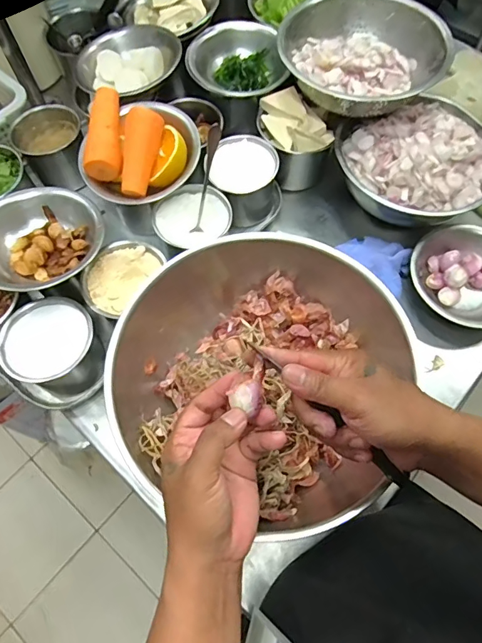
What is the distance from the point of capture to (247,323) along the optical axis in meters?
0.525

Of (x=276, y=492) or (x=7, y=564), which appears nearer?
(x=276, y=492)

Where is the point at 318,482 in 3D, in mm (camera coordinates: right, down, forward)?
(82, 171, 465)

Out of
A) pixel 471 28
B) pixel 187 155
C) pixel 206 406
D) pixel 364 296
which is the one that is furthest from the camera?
pixel 471 28

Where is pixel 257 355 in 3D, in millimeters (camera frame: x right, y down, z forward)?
(13, 27, 342)

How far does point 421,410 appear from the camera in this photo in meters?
0.304

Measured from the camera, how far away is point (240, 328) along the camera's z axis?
0.532 meters

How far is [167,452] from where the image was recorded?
33.5 cm

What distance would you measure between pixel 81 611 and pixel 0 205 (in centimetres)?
119.3

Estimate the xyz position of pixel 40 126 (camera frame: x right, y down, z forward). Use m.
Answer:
(-0.284, -0.275, 0.620)

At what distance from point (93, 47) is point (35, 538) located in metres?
1.279

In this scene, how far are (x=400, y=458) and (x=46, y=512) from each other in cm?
128.9

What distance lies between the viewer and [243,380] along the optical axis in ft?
1.065

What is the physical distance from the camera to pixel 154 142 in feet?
1.735

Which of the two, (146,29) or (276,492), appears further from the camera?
(146,29)

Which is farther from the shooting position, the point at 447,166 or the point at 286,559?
the point at 447,166

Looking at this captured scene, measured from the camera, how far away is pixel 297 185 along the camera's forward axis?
2.191 feet

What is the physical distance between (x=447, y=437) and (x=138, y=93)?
0.569 meters

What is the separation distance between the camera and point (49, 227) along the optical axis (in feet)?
1.746

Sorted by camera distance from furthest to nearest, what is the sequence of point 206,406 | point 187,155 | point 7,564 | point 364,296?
point 7,564
point 187,155
point 364,296
point 206,406

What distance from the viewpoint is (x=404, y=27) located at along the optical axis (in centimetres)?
62.1

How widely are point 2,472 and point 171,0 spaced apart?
1338 millimetres

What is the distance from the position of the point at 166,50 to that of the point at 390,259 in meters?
0.430
